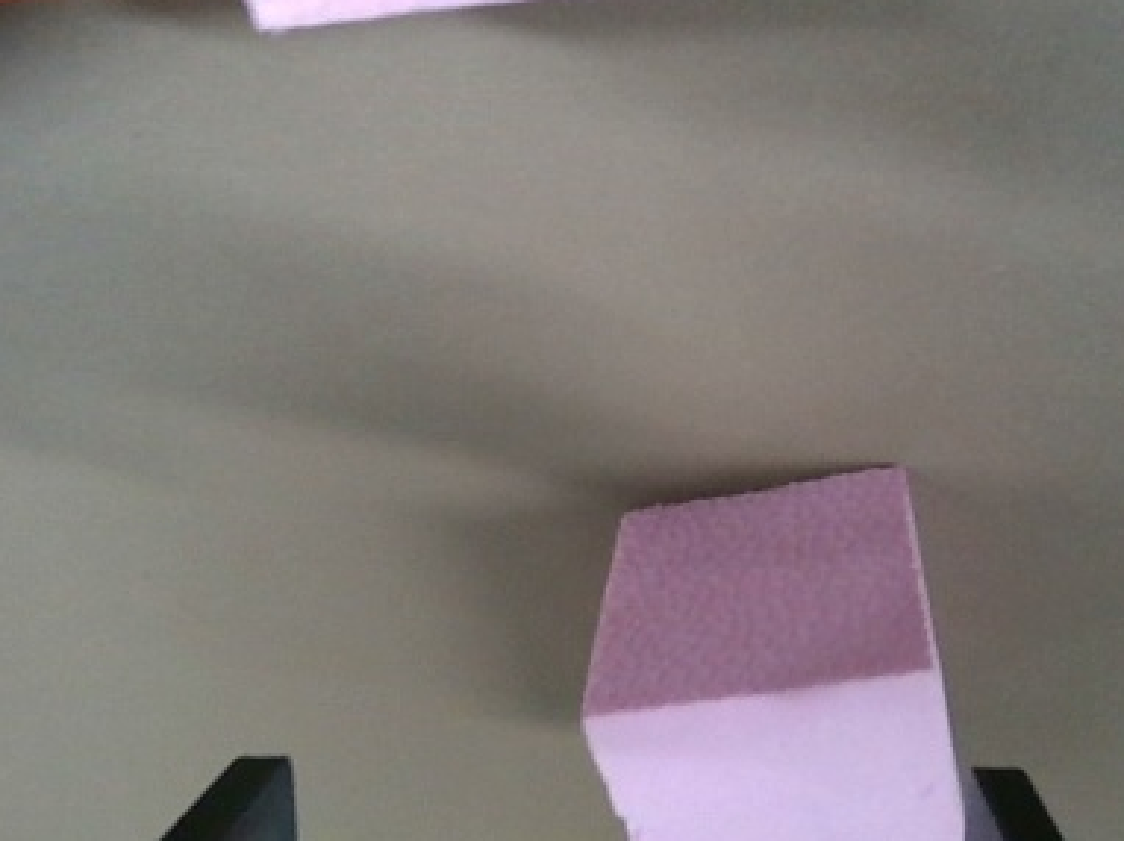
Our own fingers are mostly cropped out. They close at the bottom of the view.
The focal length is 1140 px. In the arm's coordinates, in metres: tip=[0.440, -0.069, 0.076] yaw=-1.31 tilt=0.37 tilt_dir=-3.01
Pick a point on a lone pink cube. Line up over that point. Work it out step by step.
Lone pink cube: at (778, 745)
Where the gripper would land: (651, 678)
Gap right in the picture ≈ 0.022 m
Gap up in the picture ≈ -0.008 m
Picture right, in the arm's axes = (cos(yaw), sin(yaw)) = (cos(-1.31), sin(-1.31)) = (0.258, -0.966)
Picture up, in the arm's axes = (-sin(yaw), cos(yaw)) = (0.966, 0.258)
Move = gap right × picture right + gap up × picture up = 0.022 × (0.258, -0.966) + (-0.008) × (0.966, 0.258) = (-0.002, -0.023) m
Target = tip + move = (0.440, -0.069) + (-0.002, -0.023) = (0.438, -0.092) m
Distance to move = √((-0.002)² + (-0.023)²) = 0.023 m
Lined up before moving (within 0.02 m)? 0.023 ≥ 0.02, so no
